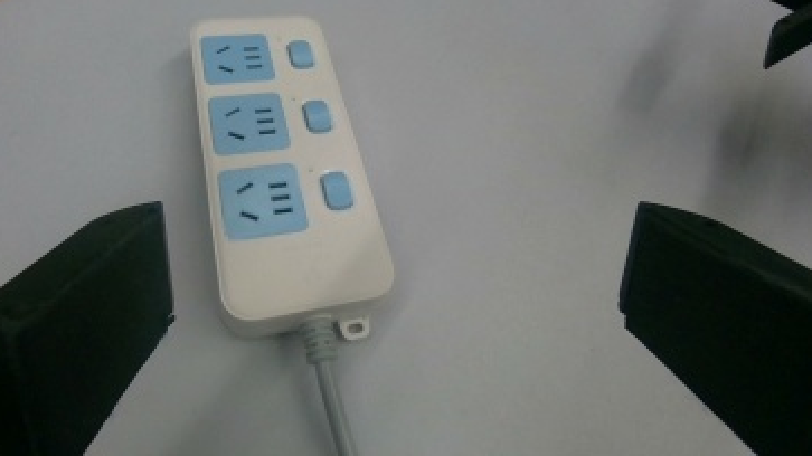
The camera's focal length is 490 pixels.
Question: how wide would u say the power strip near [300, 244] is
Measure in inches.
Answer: ~2.7 inches

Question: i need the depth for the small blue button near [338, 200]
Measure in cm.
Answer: ~21.4 centimeters

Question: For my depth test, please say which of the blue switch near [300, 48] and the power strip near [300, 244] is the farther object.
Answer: the blue switch

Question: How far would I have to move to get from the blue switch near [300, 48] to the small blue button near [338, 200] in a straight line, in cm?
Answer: ~9.2 centimeters

